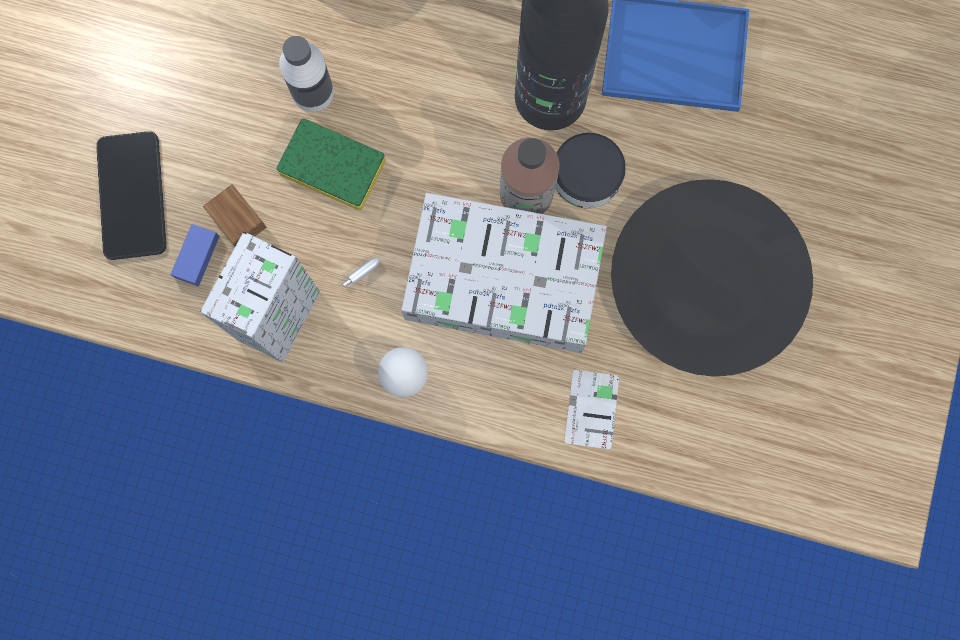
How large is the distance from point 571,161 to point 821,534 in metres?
0.513

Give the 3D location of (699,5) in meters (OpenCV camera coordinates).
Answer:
(0.269, -0.385, 1.341)

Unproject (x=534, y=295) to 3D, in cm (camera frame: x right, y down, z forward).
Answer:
(6.1, -2.7, 122.8)

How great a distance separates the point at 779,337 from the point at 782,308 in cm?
3.7

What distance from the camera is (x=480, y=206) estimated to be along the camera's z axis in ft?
4.091

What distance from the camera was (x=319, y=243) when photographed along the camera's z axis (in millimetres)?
1300

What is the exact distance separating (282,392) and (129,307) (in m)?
0.208

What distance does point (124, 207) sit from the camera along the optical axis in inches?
51.16

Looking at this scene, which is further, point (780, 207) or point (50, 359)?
point (50, 359)

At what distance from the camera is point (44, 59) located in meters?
1.343

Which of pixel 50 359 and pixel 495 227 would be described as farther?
pixel 50 359

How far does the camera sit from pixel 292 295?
117.6cm

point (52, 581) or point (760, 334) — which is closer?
point (760, 334)

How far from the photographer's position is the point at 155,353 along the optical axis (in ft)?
4.186

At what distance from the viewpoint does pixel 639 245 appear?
1.286 metres

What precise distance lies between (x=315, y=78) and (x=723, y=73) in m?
0.493

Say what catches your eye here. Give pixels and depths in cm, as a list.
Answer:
- box (504, 272): 123.3 cm
- tray (676, 53): 134.0 cm

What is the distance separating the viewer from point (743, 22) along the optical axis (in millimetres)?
1348
